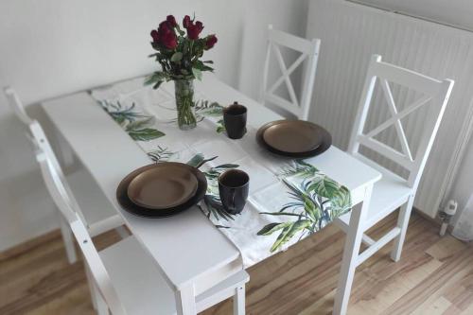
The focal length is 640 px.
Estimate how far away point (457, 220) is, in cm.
273.0
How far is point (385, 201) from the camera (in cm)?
233.0
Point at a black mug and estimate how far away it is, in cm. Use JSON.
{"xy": [234, 190], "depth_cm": 175.5}
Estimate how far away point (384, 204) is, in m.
2.313
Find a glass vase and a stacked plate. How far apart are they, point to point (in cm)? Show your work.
Glass vase: at (184, 103), depth ≈ 215.5 cm
Stacked plate: at (162, 189), depth ≈ 188.5 cm
Gap across the image ≈ 28.1 cm
Depth gap = 215.5 − 188.5 = 27.0 cm
Distance = √(gap across the image² + depth gap²) = √(28.1² + 27.0²) = 39.0 cm
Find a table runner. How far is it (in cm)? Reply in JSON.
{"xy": [270, 174], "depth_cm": 197.2}
